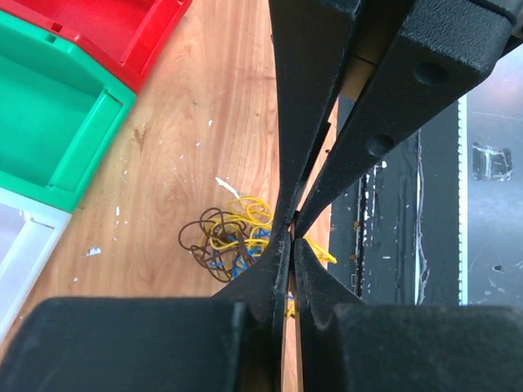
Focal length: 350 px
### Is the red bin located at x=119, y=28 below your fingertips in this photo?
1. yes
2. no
2

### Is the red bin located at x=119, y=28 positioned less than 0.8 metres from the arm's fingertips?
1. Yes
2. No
1

